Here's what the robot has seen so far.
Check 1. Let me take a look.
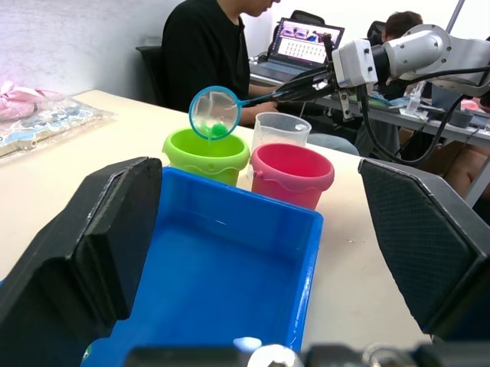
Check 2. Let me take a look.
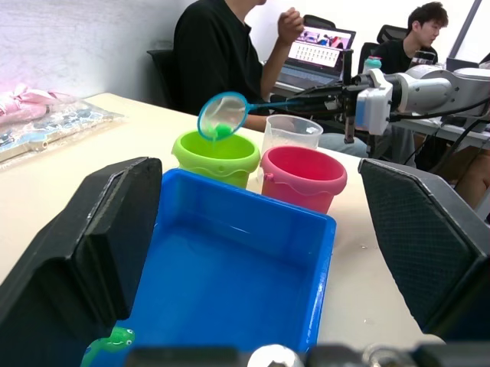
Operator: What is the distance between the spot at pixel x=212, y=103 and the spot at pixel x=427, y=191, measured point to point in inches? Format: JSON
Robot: {"estimate_in": 14.3}
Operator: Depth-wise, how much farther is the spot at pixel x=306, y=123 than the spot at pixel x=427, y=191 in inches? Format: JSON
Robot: {"estimate_in": 15.4}
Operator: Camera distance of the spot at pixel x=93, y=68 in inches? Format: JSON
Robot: {"estimate_in": 30.4}
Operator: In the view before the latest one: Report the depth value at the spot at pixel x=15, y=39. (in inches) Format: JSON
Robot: {"estimate_in": 23.9}
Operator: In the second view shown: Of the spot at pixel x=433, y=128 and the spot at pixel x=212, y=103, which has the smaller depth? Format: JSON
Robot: {"estimate": "spot at pixel x=212, y=103"}
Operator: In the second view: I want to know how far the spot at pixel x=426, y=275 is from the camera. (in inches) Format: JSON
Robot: {"estimate_in": 2.6}
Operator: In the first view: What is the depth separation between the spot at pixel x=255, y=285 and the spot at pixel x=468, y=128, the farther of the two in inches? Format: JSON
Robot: {"estimate_in": 30.8}
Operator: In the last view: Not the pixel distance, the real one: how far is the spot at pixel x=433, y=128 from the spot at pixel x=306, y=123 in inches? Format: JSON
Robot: {"estimate_in": 34.9}
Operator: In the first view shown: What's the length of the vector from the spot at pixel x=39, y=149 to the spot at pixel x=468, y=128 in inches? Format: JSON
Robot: {"estimate_in": 51.4}
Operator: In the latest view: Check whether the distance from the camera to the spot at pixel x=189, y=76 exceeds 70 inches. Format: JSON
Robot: {"estimate": false}
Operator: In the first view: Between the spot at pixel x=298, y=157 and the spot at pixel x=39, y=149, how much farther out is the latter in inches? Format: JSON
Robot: {"estimate_in": 3.4}
